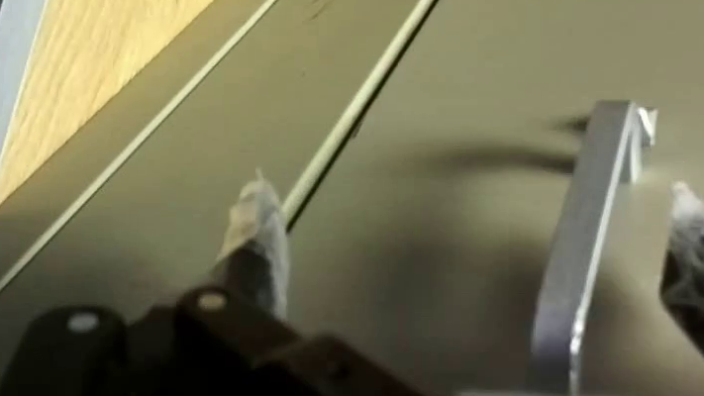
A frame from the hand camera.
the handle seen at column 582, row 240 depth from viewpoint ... 16 cm
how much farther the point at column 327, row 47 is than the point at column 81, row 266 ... 8 cm
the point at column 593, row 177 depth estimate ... 17 cm
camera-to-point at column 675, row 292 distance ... 16 cm
